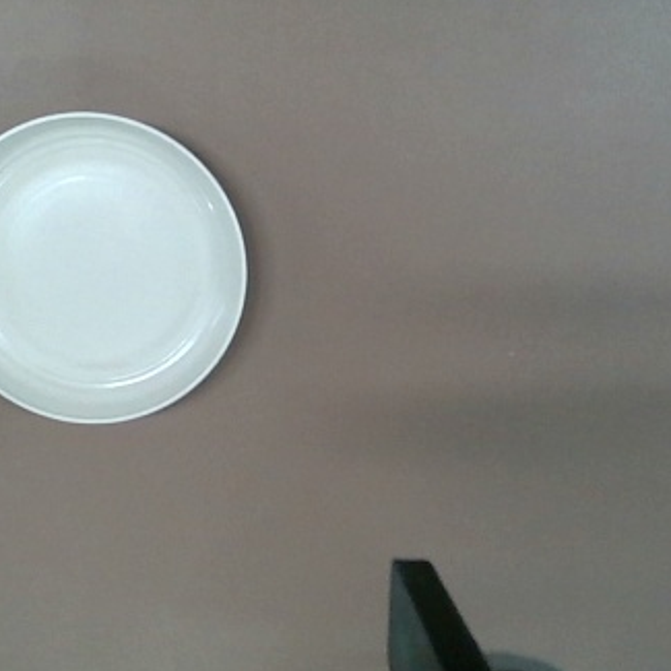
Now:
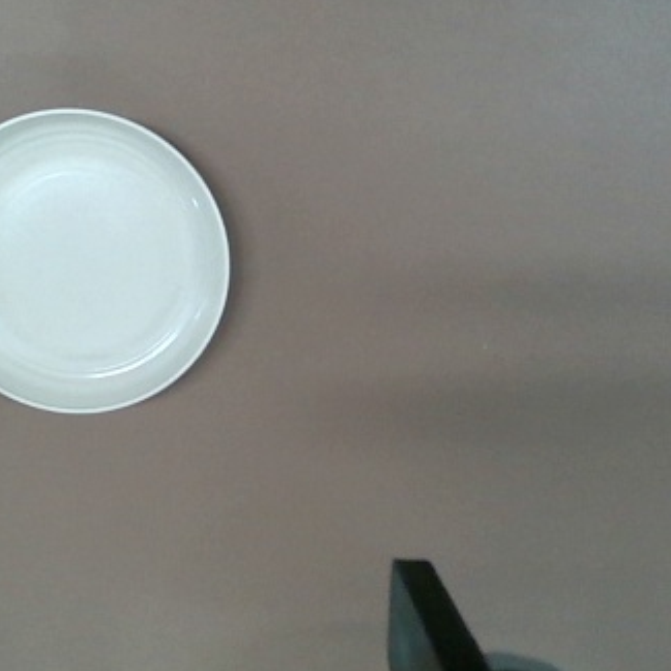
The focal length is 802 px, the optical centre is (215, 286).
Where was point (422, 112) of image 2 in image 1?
[443, 112]
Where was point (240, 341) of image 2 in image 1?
[258, 349]
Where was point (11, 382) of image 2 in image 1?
[24, 392]
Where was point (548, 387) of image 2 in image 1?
[577, 395]
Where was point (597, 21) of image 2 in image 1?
[625, 16]
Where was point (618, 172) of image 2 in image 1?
[648, 172]
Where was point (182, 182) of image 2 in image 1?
[197, 186]
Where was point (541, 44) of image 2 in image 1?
[567, 40]
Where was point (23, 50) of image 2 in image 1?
[35, 54]
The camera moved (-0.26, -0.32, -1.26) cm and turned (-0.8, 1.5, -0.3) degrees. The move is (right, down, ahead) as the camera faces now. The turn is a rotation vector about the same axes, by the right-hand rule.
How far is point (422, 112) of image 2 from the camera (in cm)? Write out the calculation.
Match in image 1: (443, 112)
Lens distortion: small
With the camera's turn undone = (443, 112) rotated by (0.8, -1.5, 0.3) degrees = (422, 103)
Disparity in y = 103 - 112 = -9 px, too small to triangulate
Estimated depth ≈ 51.5 cm
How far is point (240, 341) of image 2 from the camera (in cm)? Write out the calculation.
Match in image 1: (258, 349)
Lens distortion: small
With the camera's turn undone = (258, 349) rotated by (0.8, -1.5, 0.3) degrees = (237, 338)
Disparity in x = 237 - 240 = -3 px, too small to triangulate
Estimated depth ≈ 55.0 cm
